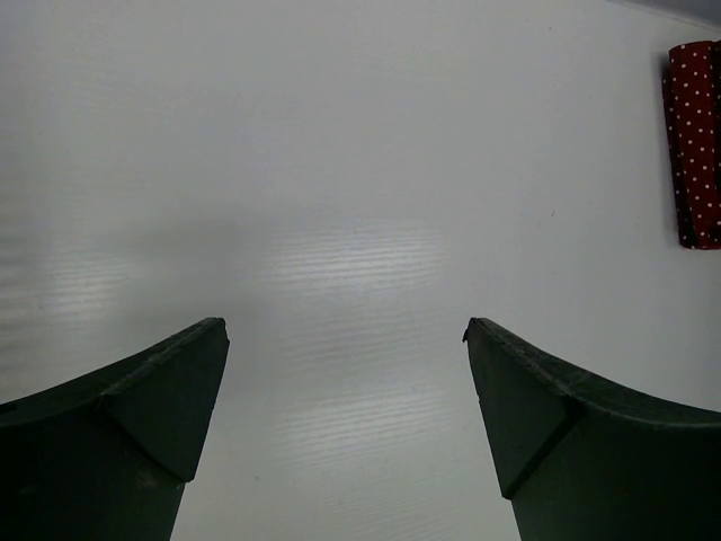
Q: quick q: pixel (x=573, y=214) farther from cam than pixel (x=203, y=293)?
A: Yes.
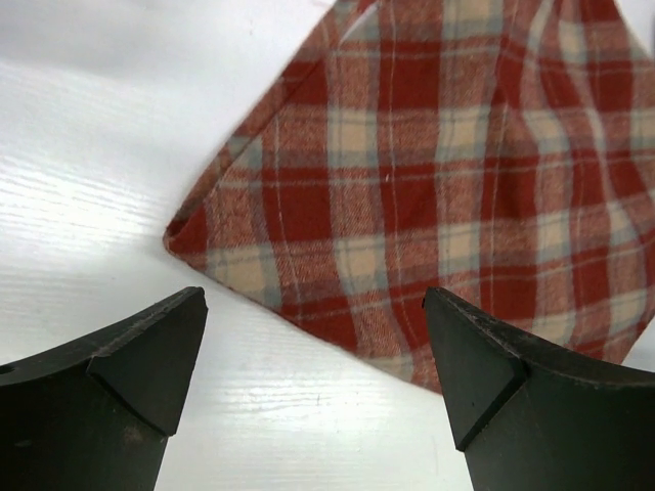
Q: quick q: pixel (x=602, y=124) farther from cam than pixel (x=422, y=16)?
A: Yes.
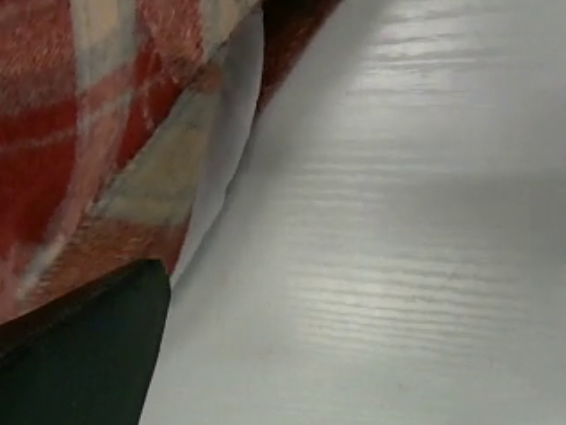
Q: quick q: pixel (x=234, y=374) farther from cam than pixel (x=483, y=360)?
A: Yes.
